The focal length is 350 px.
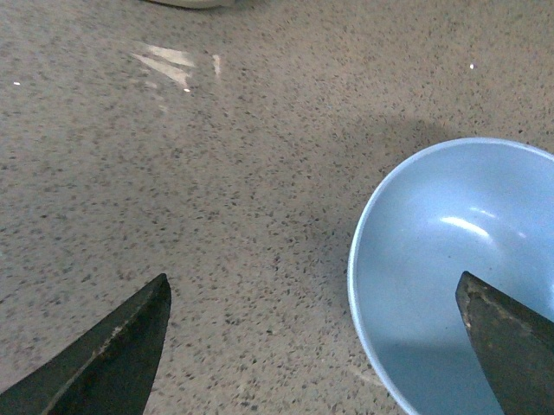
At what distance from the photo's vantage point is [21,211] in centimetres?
19.1

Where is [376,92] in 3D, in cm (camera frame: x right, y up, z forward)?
(6.8, 8.2, 23.4)

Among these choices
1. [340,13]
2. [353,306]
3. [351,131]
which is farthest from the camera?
[340,13]

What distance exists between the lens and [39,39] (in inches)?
8.89

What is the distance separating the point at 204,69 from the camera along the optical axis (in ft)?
0.750

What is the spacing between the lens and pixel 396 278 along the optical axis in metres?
0.190

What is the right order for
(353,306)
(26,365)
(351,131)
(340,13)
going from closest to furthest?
1. (353,306)
2. (26,365)
3. (351,131)
4. (340,13)

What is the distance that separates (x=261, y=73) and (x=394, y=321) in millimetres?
174

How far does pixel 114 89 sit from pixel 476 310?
0.228 meters

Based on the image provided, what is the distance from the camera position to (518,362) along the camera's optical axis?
77 millimetres

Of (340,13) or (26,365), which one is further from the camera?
(340,13)

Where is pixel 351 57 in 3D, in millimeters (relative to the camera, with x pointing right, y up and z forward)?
(53, 109, 241)

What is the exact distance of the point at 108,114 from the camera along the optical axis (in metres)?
0.213

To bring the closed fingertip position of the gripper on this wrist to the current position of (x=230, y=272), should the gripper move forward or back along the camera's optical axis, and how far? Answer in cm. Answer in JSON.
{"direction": "forward", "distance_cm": 8.9}

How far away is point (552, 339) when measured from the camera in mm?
72

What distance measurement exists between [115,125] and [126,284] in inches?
3.84

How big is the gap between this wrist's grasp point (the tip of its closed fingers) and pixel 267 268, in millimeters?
92

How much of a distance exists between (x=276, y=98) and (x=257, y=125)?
0.024 metres

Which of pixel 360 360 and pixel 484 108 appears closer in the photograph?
pixel 360 360

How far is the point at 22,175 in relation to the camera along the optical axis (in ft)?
0.649

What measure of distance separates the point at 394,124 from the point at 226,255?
138mm

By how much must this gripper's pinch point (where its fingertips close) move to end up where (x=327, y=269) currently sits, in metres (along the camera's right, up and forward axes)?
(0.020, -0.011, 0.093)

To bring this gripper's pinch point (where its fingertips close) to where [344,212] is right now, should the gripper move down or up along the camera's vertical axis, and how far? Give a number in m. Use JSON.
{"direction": "up", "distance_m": 0.022}

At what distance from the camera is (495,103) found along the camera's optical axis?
0.240 meters

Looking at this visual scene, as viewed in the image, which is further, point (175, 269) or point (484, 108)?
point (484, 108)

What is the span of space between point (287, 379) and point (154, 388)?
0.219 ft

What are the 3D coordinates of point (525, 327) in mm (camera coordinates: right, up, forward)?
(55, -26, 76)
